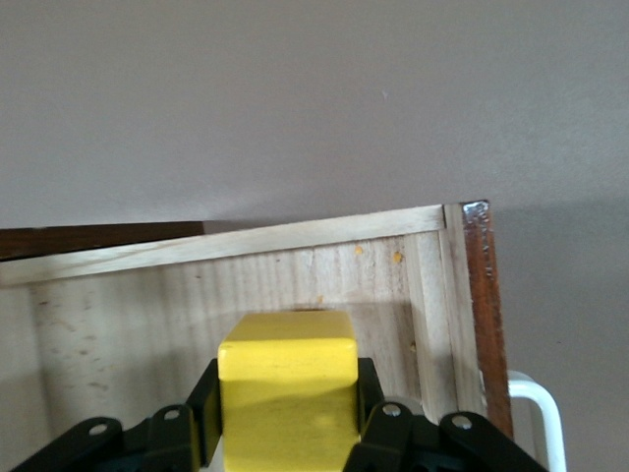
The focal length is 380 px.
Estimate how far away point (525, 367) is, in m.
0.281
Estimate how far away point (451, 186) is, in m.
0.286
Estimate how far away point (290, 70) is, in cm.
29.8
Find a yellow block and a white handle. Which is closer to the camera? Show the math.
Yellow block: at (288, 380), depth ≈ 13.5 cm
White handle: at (541, 414), depth ≈ 15.8 cm
Comparison: 13.5 < 15.8
Answer: yellow block
